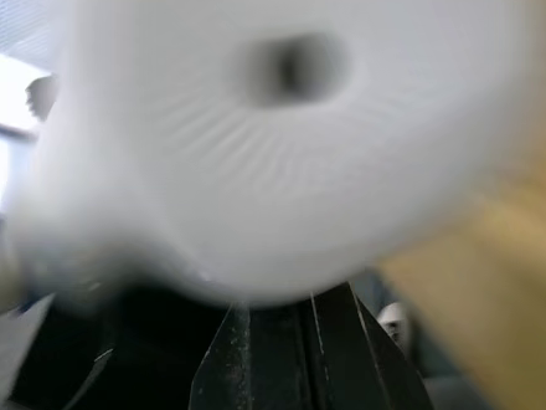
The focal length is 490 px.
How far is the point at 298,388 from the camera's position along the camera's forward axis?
0.06 meters

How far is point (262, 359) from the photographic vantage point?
0.06 m

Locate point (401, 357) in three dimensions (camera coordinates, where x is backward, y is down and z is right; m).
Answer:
(-0.065, 0.021, 0.017)

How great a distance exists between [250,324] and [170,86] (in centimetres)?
3.5

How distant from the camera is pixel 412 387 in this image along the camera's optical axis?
0.204ft

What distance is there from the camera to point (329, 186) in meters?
0.06

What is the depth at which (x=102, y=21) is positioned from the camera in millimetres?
67

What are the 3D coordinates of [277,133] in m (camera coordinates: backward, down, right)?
(-0.065, -0.009, 0.001)

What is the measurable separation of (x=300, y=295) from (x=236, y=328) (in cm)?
1.0

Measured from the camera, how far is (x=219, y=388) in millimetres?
62

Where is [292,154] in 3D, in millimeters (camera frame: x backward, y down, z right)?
(-64, -6, 2)

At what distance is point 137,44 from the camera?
67mm

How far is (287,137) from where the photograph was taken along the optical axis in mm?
65

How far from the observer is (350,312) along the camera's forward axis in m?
0.07
